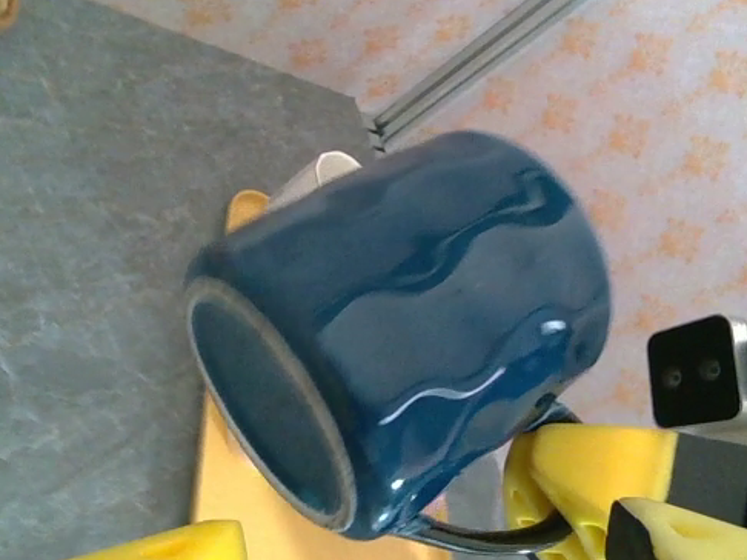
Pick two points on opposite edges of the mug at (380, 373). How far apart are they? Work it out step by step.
Actual size ≈ 10.8 cm
Opposite edges: (243, 447), (602, 255)
Size in the image = √((602 - 243)² + (447 - 255)²) = 407 px
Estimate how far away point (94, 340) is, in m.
0.407
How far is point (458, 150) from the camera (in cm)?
15.5
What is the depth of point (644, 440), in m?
0.167
